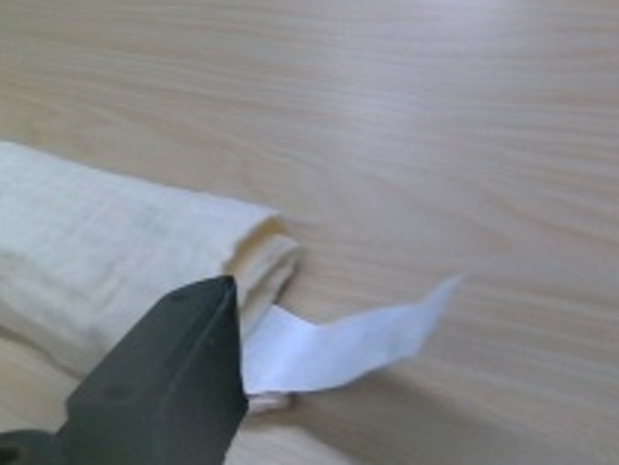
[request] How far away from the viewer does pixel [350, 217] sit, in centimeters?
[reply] 23.1 centimeters
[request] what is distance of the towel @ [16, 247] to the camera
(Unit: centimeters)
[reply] 23.0 centimeters
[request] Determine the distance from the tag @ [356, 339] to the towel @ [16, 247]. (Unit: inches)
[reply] 4.8 inches
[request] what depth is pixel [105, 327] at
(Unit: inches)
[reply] 8.0 inches
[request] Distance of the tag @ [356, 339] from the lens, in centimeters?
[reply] 18.8 centimeters
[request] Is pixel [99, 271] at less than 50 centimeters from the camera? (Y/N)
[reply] Y
